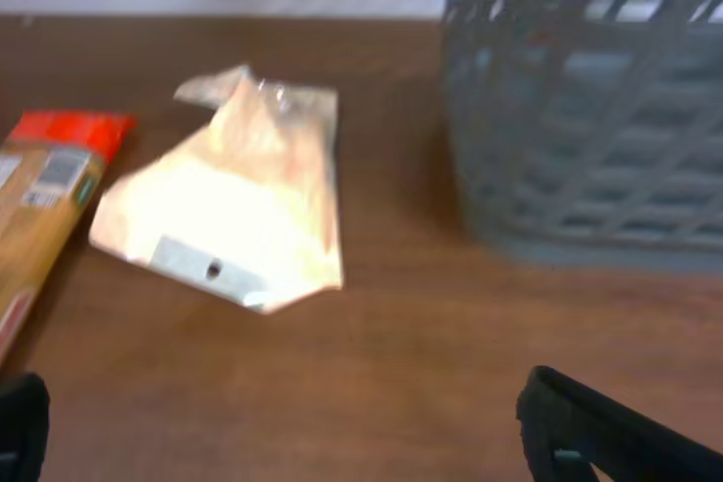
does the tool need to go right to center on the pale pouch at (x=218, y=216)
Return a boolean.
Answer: false
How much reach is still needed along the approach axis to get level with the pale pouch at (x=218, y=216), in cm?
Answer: 15.9 cm
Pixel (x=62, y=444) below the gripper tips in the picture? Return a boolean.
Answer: true
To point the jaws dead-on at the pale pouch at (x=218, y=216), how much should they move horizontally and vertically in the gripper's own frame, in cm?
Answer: 4.7 cm left and 2.4 cm down
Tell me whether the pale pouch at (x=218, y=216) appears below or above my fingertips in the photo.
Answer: above
